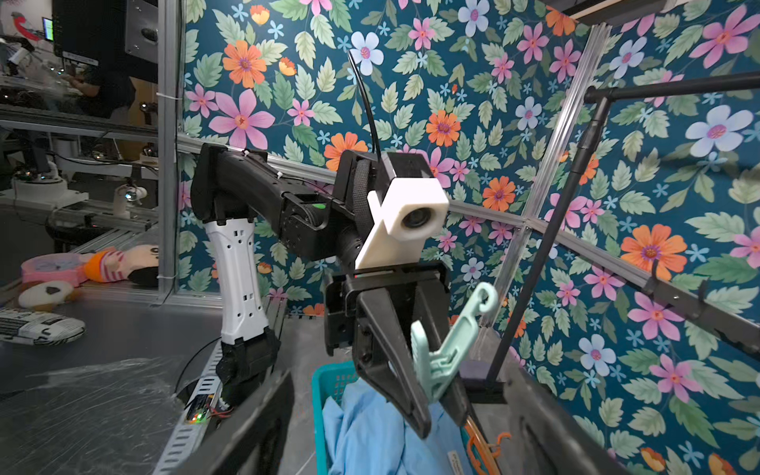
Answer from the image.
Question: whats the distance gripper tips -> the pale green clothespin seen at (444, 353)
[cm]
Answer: Approximately 5.8cm.

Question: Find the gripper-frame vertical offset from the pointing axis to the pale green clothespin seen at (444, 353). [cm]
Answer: Down: 3.2cm.

